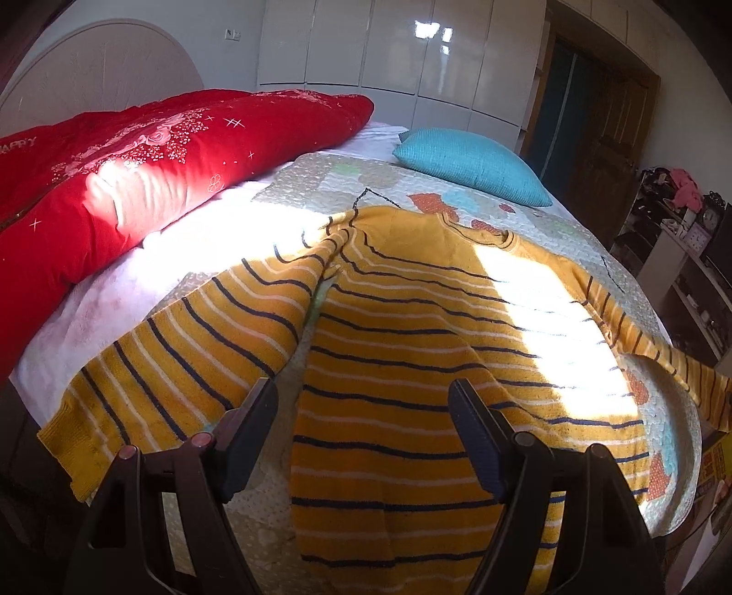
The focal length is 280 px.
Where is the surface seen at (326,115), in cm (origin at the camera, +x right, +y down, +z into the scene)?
(-10.5, -55.0, 67.2)

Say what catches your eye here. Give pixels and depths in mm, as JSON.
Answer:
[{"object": "bed", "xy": [284, 183], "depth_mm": 490}]

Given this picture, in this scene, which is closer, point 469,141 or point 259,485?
point 259,485

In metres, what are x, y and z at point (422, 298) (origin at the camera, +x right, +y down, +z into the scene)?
(0.064, -0.009, 0.296)

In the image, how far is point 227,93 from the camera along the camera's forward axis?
0.697 m

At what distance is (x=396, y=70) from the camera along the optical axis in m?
1.503

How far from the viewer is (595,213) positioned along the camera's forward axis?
1.972m

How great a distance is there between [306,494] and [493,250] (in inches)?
16.00

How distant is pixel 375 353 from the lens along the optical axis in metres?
0.243

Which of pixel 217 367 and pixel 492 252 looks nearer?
pixel 217 367

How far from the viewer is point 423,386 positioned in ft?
0.723

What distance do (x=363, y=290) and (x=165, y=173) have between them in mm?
341

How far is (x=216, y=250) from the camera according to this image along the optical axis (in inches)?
12.90

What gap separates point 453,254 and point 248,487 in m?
0.364

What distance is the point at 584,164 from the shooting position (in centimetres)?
207.0

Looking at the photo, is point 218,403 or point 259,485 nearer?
point 259,485

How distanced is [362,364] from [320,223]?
0.224 meters

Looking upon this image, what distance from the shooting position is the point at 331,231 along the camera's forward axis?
371 mm
